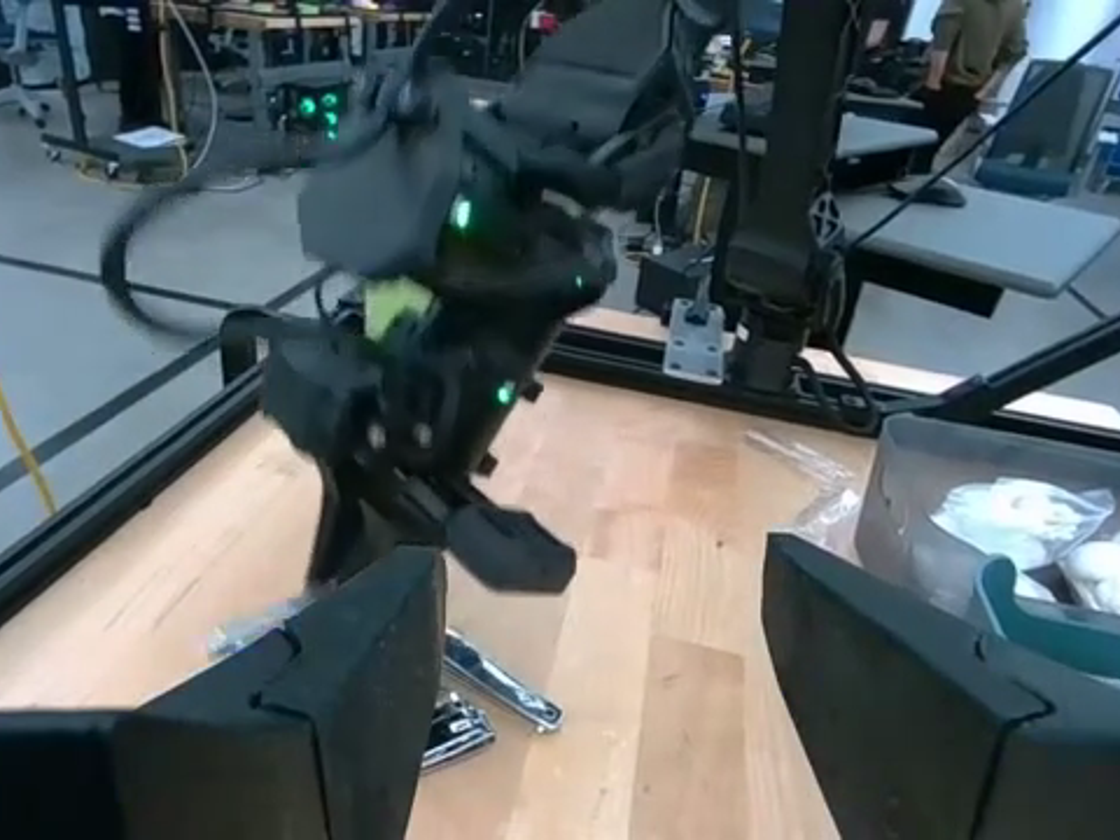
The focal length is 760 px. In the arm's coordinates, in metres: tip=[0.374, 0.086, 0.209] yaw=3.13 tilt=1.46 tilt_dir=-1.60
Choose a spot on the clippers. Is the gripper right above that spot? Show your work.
Clippers: at (498, 682)
Going straight down, the gripper lands: below the picture
Offset right in the picture ≈ -0.006 m
Offset up in the picture ≈ 0.173 m
Picture right, in the arm's axes = (cos(yaw), sin(yaw)) = (cos(3.13), sin(3.13)) = (-1.000, 0.012)
Picture up, in the arm's axes = (-sin(yaw), cos(yaw)) = (-0.012, -1.000)
Move = offset right × picture right + offset up × picture up = -0.006 × (-1.000, 0.012) + 0.173 × (-0.012, -1.000) = (0.004, -0.173) m
New position = tip + move = (0.374, 0.086) + (0.004, -0.173) = (0.378, -0.087) m
Length of the move = √(0.004² + (-0.173)²) = 0.173 m
Lined up (within 0.02 m)? 0.173 ≥ 0.02, so no
